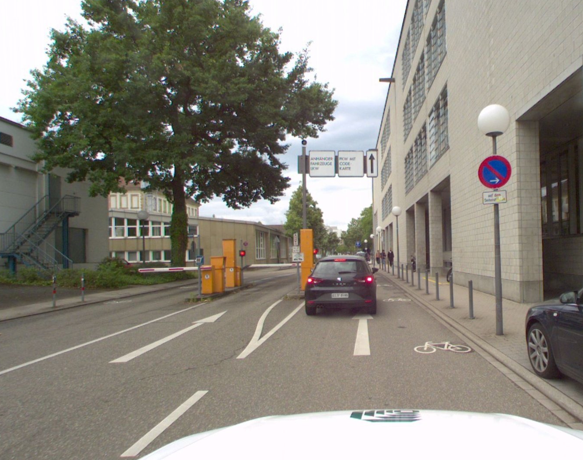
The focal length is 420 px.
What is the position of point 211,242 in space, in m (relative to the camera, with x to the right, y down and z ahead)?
(-7.57, 1.31, 46.08)

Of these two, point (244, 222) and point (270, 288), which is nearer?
point (270, 288)

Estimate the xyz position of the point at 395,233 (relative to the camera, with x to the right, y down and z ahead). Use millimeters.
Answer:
(10726, 359, 41487)

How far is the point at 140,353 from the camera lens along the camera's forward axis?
7107mm

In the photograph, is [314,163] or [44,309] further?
[314,163]

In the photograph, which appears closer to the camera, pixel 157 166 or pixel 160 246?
pixel 157 166

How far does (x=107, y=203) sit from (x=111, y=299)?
18108 millimetres

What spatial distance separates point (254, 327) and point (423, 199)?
19.8 meters

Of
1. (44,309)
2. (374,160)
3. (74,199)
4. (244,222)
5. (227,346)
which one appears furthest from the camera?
(244,222)

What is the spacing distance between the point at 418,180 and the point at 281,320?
68.8 ft

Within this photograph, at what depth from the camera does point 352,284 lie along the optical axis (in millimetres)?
9505

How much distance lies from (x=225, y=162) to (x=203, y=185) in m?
2.41

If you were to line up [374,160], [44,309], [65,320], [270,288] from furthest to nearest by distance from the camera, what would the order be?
[270,288] > [374,160] > [44,309] > [65,320]

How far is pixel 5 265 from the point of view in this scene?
25045 mm

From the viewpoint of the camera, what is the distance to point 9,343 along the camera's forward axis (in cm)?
892

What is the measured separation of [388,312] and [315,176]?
819cm

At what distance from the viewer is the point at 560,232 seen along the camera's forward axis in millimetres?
13323

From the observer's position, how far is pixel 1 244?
2504 cm

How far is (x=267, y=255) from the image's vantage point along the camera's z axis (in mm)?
52980

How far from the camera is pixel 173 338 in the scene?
8.21 metres

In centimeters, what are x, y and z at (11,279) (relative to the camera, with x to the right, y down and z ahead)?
(-1201, 221, 2172)

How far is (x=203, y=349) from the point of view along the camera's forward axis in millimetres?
7002

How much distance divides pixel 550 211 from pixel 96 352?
45.2 feet
